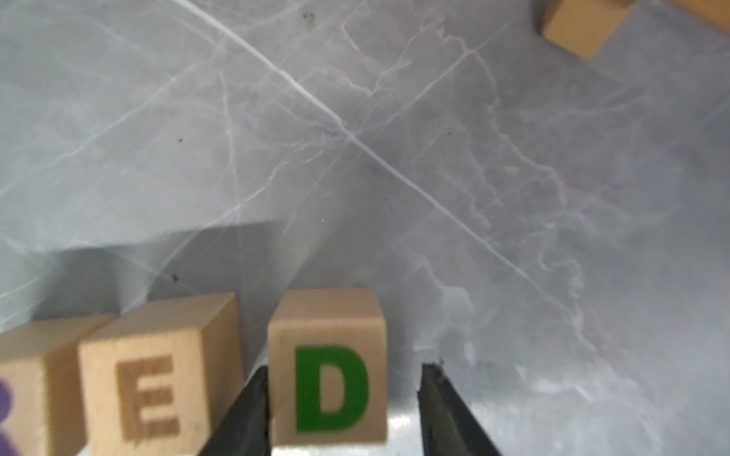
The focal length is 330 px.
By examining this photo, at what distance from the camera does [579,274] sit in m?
0.123

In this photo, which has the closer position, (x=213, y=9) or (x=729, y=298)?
(x=213, y=9)

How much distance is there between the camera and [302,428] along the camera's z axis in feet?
0.278

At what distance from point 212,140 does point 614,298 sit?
145mm

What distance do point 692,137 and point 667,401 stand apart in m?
0.086

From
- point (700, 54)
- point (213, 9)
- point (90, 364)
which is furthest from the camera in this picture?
point (700, 54)

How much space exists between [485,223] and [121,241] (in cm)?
12.1

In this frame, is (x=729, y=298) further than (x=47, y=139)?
Yes

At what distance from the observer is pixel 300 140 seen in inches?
4.25

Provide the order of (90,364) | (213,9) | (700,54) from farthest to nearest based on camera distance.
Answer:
(700,54)
(213,9)
(90,364)

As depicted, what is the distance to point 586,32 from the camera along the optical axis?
4.19 inches

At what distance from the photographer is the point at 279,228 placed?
10.9 centimetres

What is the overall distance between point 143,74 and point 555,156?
14.1 centimetres

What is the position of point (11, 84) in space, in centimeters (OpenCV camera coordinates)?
(-11.5, -4.3, 9.5)

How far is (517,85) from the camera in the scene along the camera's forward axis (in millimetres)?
115

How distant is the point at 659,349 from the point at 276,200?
14.0 centimetres

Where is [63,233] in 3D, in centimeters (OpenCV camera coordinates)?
(-9.8, 0.2, 10.1)

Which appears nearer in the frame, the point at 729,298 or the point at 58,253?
the point at 58,253

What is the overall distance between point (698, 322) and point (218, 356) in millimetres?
160

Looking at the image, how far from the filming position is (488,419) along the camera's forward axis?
0.404 ft

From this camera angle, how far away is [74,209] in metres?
0.101

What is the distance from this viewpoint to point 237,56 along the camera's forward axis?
4.06 inches

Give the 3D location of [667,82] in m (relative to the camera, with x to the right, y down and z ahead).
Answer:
(0.105, -0.048, 0.121)
